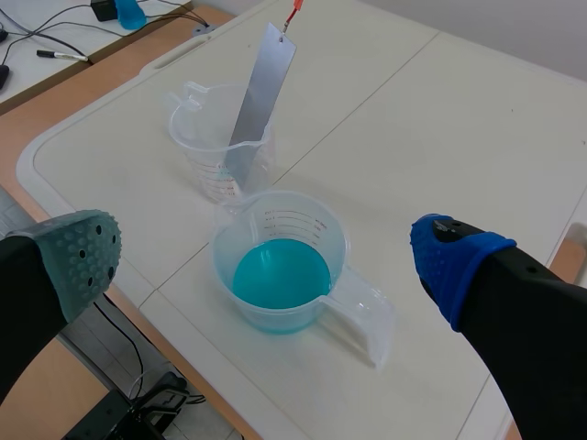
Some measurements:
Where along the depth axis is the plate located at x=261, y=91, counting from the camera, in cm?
31.4 cm or so.
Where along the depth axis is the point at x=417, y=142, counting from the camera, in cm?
41.0 cm or so.
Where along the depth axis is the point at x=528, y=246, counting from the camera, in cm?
33.5 cm or so.
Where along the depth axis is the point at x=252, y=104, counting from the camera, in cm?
32.7 cm or so.
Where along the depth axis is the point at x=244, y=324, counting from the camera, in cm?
30.1 cm or so.
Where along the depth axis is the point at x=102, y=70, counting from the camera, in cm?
88.1 cm or so.
